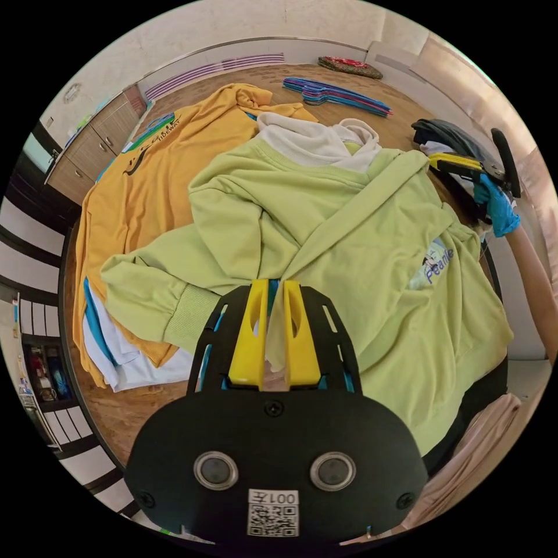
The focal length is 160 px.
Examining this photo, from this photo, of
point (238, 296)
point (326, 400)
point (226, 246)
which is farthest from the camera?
point (226, 246)

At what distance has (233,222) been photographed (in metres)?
0.175

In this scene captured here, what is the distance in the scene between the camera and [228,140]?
0.234 meters

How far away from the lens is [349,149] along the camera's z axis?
259 millimetres

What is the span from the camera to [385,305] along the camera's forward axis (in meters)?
0.185

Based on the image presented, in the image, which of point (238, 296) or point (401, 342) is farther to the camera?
point (401, 342)

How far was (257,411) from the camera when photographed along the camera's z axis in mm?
45

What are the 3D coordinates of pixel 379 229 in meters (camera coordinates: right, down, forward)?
(0.156, -0.083, 0.225)

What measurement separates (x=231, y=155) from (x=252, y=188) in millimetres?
77

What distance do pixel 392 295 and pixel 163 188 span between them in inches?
16.03

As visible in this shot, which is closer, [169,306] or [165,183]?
[169,306]

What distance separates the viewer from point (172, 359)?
22.5cm

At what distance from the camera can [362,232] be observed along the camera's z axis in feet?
0.726

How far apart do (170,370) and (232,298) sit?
10.11 inches

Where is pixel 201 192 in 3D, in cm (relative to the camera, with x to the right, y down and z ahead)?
(-9.9, -11.0, 16.9)

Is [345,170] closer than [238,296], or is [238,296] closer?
[238,296]

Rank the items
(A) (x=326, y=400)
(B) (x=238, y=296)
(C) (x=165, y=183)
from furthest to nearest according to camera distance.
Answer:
(C) (x=165, y=183)
(B) (x=238, y=296)
(A) (x=326, y=400)

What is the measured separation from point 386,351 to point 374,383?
5.0 centimetres

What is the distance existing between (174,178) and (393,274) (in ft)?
1.323

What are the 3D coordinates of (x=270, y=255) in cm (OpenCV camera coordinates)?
(-1.3, -3.2, 19.4)

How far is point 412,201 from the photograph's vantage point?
0.220 metres

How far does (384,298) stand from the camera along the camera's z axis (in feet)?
0.606

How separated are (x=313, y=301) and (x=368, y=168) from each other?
0.317 meters
